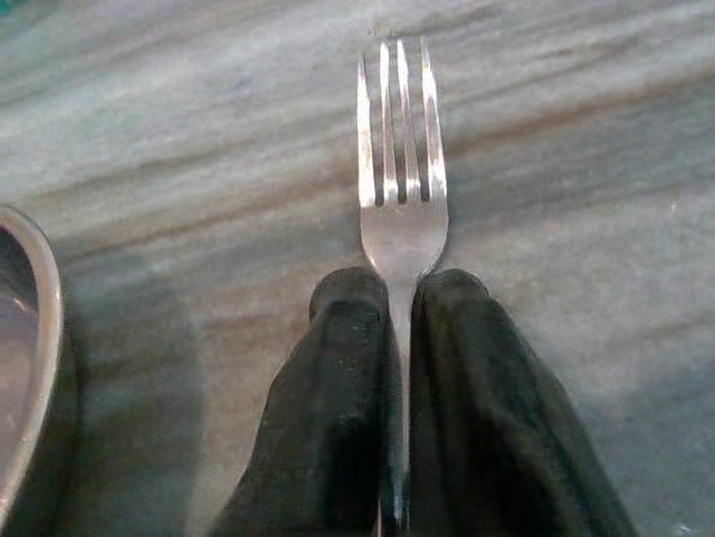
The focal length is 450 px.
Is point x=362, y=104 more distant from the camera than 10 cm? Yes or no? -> yes
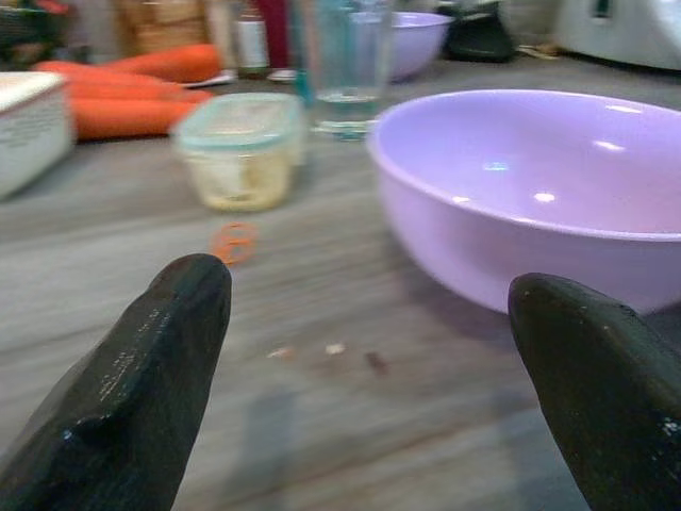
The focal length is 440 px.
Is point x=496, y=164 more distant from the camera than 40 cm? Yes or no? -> no
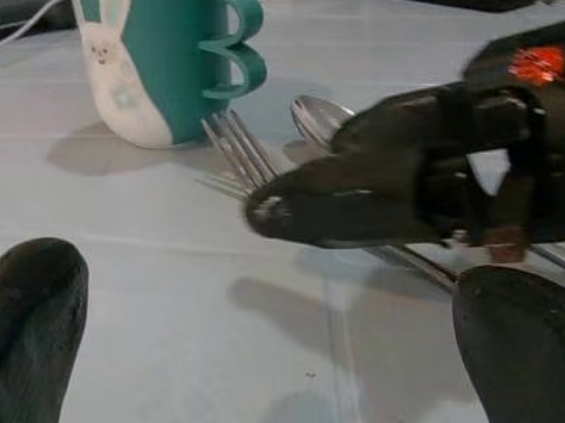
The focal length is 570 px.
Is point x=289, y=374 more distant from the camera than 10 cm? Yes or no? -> yes
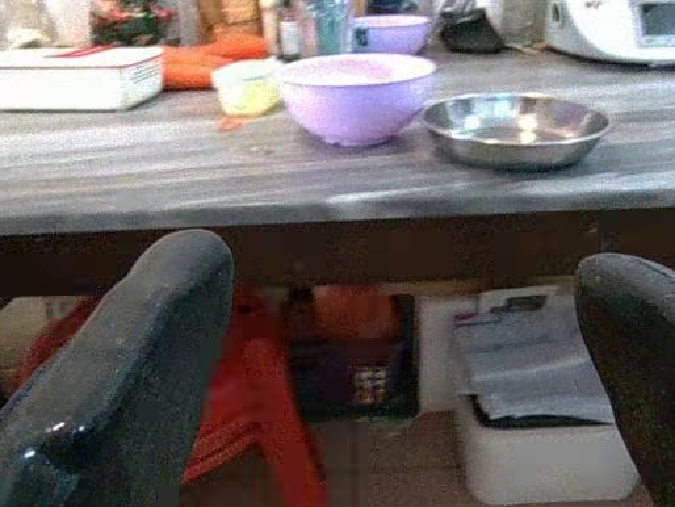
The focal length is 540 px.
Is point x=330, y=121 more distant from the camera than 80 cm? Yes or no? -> no
